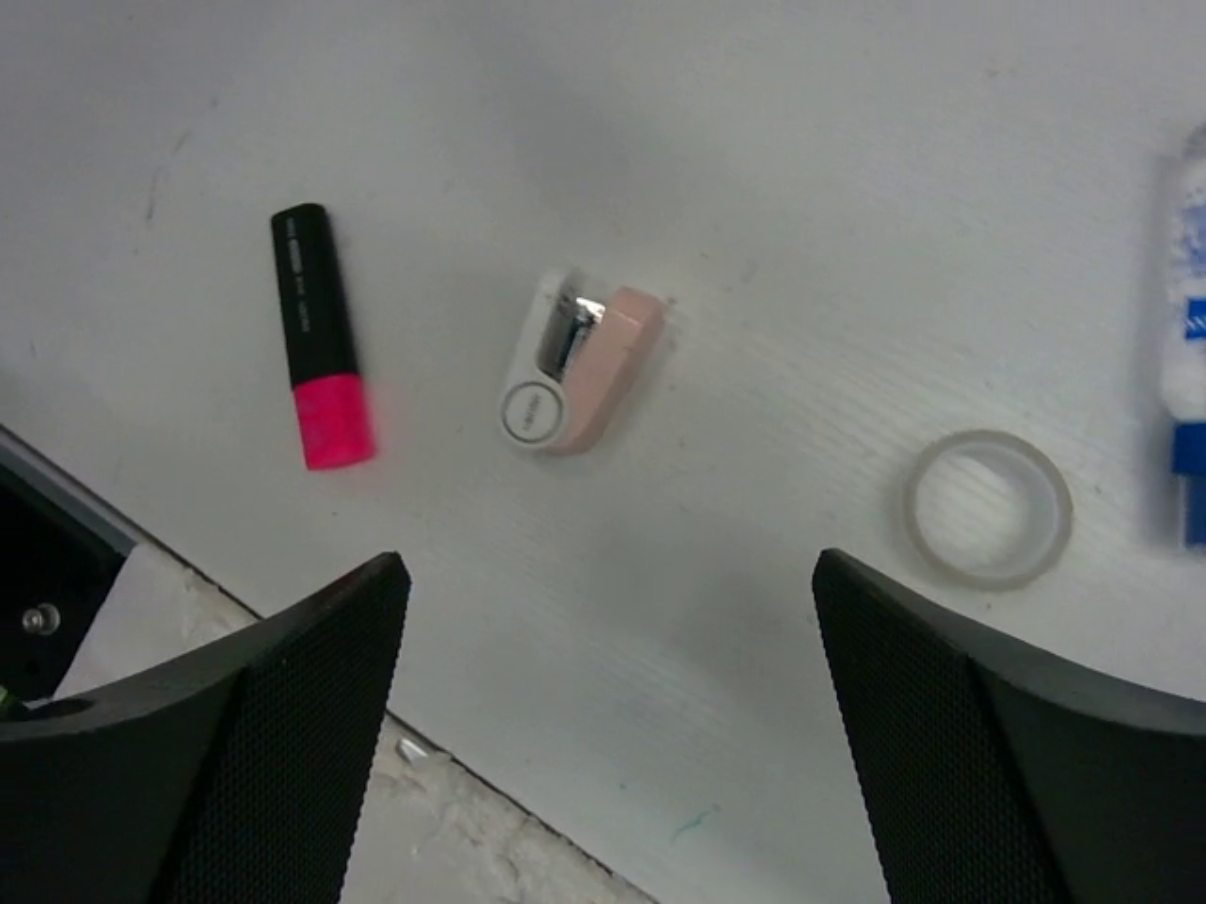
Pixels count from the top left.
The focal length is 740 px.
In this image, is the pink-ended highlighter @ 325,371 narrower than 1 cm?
no
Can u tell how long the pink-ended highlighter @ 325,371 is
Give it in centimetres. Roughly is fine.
10 cm
